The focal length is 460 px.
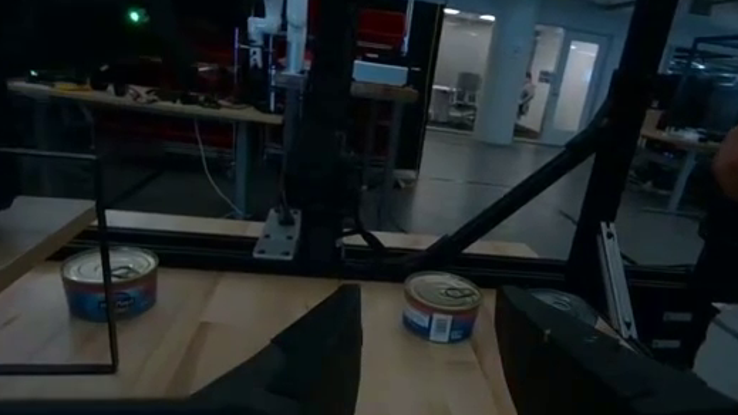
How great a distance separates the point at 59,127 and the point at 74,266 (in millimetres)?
3191

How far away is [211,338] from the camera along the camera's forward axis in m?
0.441

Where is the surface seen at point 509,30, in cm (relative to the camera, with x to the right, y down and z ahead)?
(144.6, -181.0, 472.2)

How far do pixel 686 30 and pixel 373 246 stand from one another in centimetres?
548.9

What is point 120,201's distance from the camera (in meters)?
3.042

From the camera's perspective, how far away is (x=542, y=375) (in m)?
0.078

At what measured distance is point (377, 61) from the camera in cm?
273.2

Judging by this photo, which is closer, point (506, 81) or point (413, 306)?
point (413, 306)

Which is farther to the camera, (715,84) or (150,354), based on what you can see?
(715,84)

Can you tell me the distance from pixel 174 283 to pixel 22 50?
1.118ft

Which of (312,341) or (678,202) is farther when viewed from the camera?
(678,202)

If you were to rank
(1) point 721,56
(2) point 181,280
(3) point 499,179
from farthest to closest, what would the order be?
(1) point 721,56
(3) point 499,179
(2) point 181,280

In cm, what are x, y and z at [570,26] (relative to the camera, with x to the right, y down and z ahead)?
(207.2, -185.5, 468.2)

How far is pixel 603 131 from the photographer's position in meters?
0.564

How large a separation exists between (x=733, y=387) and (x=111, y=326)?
96.48 inches

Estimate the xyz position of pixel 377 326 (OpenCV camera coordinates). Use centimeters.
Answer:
(1.0, 12.9, 49.4)

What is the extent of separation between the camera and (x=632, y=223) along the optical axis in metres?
3.682

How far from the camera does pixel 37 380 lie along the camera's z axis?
36.6 centimetres

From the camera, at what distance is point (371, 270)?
599mm

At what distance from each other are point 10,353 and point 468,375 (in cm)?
39.8

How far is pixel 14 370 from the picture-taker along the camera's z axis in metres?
0.374

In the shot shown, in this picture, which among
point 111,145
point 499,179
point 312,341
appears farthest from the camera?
point 499,179

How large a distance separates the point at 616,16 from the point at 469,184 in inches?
96.30
